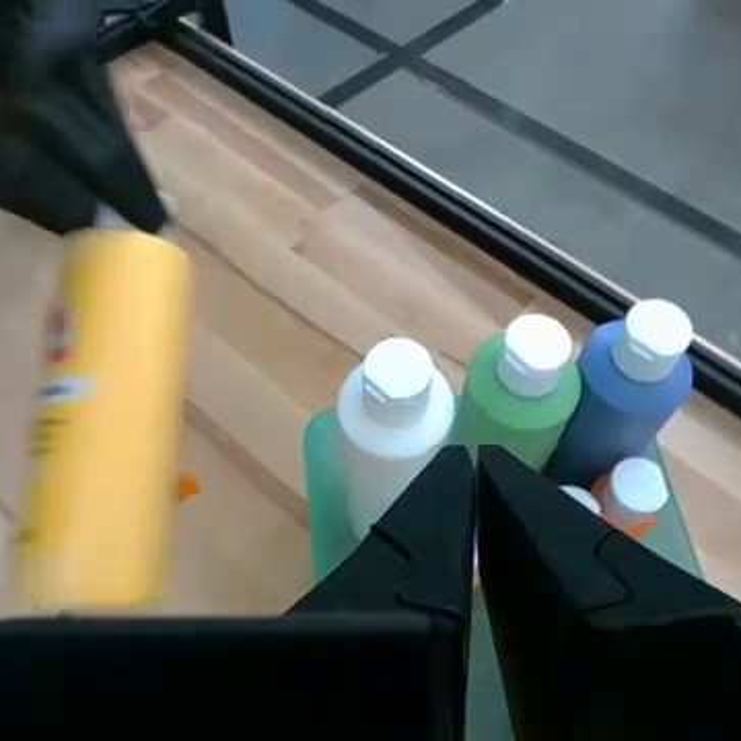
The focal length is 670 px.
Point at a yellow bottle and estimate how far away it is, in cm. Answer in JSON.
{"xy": [108, 425], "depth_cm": 23.2}
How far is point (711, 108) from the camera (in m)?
2.011
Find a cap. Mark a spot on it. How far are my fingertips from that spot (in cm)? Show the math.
Where the fingertips would meet: at (487, 480), depth ≈ 10.9 cm
Cap: at (653, 342), depth ≈ 26.8 cm
Ahead = object depth - fingertip depth = 26.8 - 10.9 = 15.9 cm
Right of the fingertips ≈ 8.2 cm
Down from the fingertips ≈ -2.8 cm
Distance = sqrt(ahead^2 + right^2 + down^2) = sqrt(15.9^2 + 8.2^2 + (-2.8)^2) = 18.1 cm
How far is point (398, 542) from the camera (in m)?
0.072
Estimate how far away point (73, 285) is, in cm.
24.3
